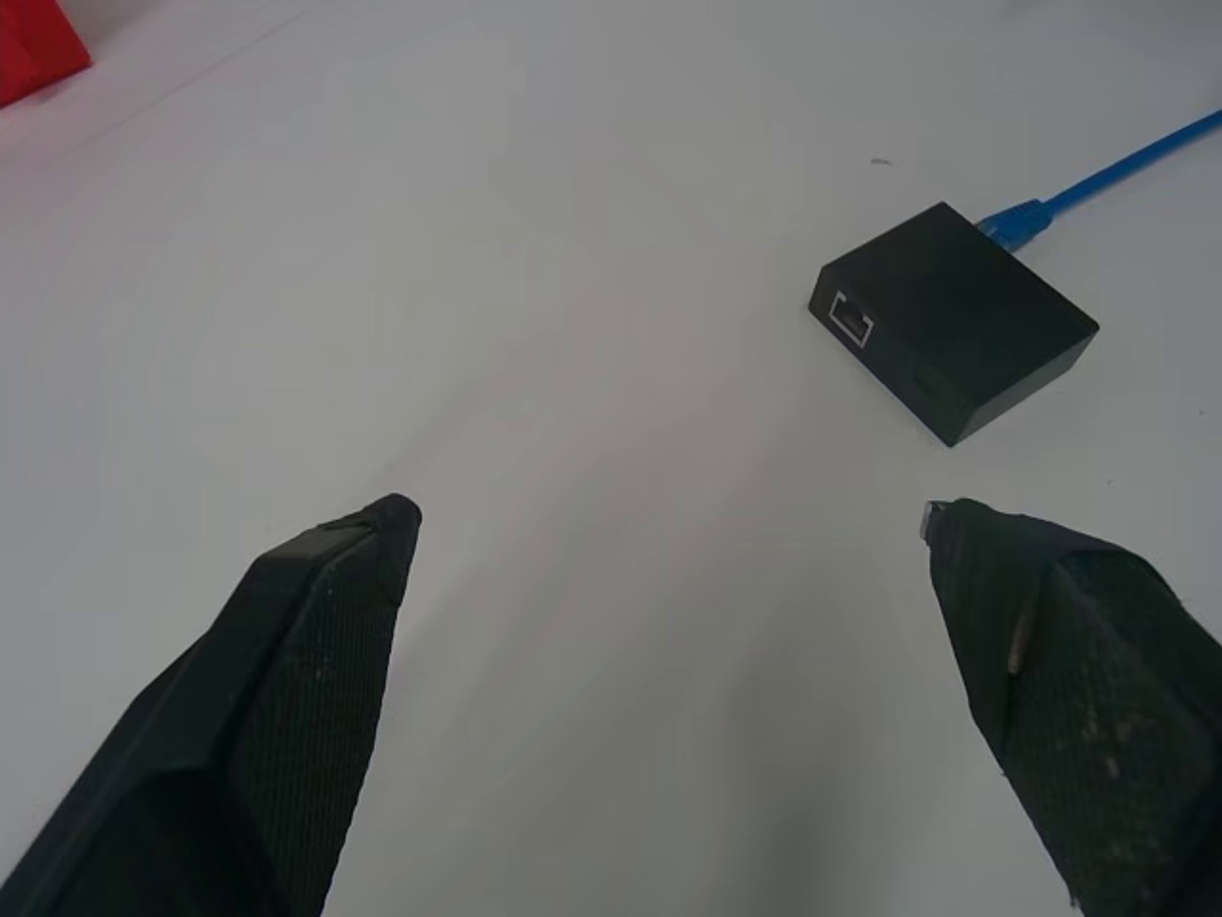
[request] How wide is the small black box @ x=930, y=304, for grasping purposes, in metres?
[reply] 0.056 metres.
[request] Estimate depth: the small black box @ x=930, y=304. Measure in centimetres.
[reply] 18.9 centimetres.
